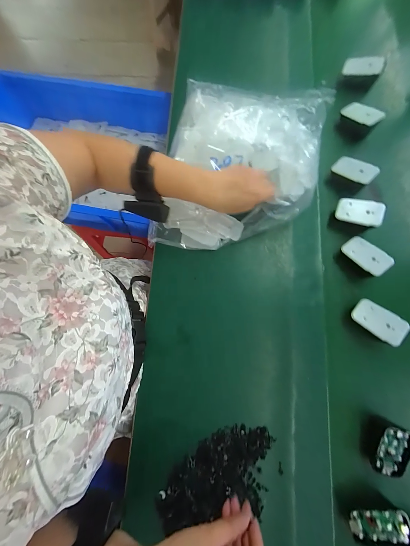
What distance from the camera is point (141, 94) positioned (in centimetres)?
60.7

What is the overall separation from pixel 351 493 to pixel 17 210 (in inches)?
20.37

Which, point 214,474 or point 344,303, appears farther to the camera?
point 344,303

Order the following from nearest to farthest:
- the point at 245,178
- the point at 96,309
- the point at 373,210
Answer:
1. the point at 96,309
2. the point at 245,178
3. the point at 373,210

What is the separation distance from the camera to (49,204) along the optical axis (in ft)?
0.700

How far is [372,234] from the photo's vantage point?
1.274ft

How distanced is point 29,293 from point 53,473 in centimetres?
14.2

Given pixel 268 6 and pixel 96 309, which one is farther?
pixel 268 6

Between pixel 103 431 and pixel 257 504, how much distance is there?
257mm

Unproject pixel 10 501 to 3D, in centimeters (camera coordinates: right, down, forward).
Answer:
(-14.5, 17.0, 16.2)

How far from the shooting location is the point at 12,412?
14.7 cm

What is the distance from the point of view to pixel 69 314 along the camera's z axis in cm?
20.1

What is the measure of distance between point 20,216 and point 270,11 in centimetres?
70.9

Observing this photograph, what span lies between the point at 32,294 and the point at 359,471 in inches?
18.89

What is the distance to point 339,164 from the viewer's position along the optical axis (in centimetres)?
38.7

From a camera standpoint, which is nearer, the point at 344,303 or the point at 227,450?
the point at 227,450

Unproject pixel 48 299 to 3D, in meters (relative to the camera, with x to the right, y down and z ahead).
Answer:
(-0.134, 0.023, 0.186)

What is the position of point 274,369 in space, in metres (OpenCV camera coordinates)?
(0.114, 0.159, 0.357)

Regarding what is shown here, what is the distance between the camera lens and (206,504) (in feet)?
1.006

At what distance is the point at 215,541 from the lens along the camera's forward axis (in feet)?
0.764

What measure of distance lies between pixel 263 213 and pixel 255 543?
41.9cm

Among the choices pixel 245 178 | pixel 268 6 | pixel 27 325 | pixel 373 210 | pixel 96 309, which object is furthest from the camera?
pixel 268 6

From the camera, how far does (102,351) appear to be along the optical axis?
0.679 ft
